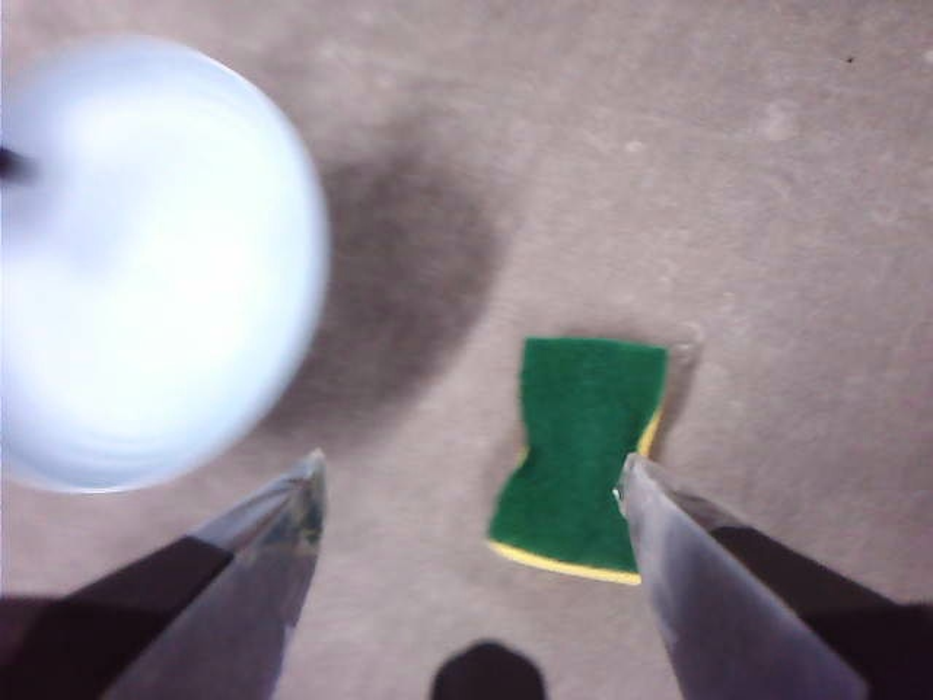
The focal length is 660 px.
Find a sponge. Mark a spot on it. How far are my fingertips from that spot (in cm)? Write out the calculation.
Where the fingertips would meet: at (477, 474), depth ≈ 13.4 cm
Sponge: at (591, 390), depth ≈ 29.6 cm
Forward = object depth - fingertip depth = 29.6 - 13.4 = 16.2 cm
Right of the fingertips ≈ 5.1 cm
Down from the fingertips ≈ -0.7 cm
Straight-line distance = √(forward² + right² + down²) = √(16.2² + 5.1² + (-0.7)²) = 17.0 cm
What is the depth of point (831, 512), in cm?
28.3
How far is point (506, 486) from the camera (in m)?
0.299
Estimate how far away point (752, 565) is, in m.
0.090
